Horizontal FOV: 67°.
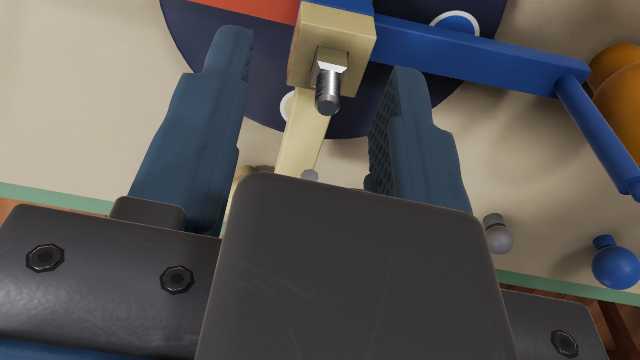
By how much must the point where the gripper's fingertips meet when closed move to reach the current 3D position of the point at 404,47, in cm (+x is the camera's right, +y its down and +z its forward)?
(3.4, -2.0, 3.0)

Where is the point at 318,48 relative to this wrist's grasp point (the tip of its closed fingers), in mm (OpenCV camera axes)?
(1, -13, 6)

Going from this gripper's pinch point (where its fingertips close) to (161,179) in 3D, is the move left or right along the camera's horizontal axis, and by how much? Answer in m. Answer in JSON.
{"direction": "left", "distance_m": 0.029}

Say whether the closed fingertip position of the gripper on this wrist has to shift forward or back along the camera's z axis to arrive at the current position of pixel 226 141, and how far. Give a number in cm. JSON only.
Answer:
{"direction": "back", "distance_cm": 4.9}

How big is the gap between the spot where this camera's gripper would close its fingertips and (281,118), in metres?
0.085

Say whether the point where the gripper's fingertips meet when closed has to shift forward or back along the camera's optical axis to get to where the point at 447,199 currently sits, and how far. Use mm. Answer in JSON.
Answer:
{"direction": "back", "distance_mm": 47}

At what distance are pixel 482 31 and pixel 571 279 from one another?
0.235m

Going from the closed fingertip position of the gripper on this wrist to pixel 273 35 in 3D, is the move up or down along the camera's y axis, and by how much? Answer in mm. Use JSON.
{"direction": "up", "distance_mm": 32}

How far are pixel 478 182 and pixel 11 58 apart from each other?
0.262 meters

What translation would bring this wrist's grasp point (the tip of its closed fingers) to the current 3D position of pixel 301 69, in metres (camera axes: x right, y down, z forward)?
(-0.005, -0.008, 0.013)

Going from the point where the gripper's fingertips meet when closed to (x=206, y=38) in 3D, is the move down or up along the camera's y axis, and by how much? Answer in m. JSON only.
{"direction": "up", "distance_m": 0.031}

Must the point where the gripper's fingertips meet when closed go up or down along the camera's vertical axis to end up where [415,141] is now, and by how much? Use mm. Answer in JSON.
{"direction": "down", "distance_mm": 21}

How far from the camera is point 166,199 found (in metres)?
0.089

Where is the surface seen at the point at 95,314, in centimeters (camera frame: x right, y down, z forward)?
(-2.9, 1.7, 6.2)

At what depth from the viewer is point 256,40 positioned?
0.209 m

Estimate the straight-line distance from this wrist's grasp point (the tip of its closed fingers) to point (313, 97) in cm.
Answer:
2.9

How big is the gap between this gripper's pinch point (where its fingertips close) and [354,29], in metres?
0.024

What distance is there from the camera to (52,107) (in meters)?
0.261

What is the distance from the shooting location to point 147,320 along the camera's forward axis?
0.063 m

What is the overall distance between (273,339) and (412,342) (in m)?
0.013
